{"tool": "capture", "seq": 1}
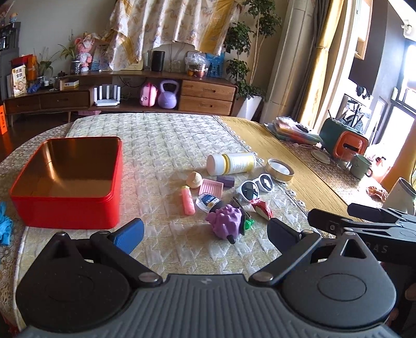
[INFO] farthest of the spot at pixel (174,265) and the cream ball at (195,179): The cream ball at (195,179).
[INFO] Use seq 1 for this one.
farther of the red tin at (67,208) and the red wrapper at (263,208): The red wrapper.
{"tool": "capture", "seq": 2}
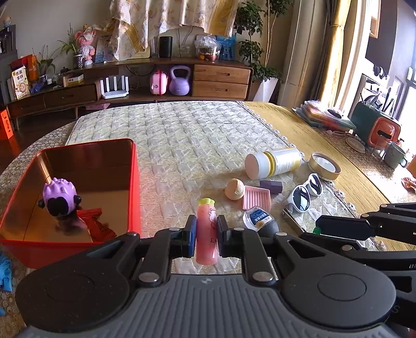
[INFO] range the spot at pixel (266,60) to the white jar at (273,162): 171.6 cm.
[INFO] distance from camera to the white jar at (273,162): 31.0 cm.
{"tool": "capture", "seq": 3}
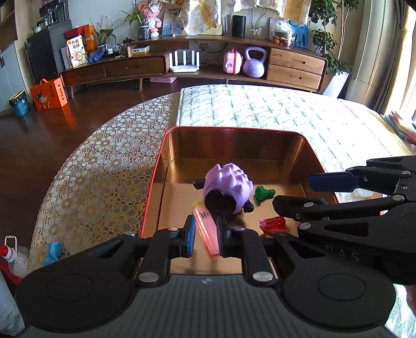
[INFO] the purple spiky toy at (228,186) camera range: 18.7 cm.
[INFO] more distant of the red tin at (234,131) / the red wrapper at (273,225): The red tin.
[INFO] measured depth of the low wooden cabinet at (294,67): 131.2 cm.
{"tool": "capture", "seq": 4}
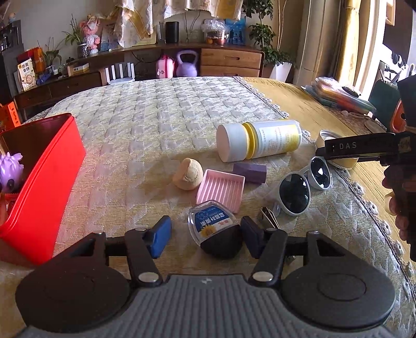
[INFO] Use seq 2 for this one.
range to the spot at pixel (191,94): 160.0 cm.
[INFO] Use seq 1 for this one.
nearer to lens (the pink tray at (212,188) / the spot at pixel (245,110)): The pink tray at (212,188).
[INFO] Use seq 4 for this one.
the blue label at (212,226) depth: 15.0 cm.
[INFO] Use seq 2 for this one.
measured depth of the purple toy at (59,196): 19.8 cm.
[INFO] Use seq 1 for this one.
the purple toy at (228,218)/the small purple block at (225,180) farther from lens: The small purple block.
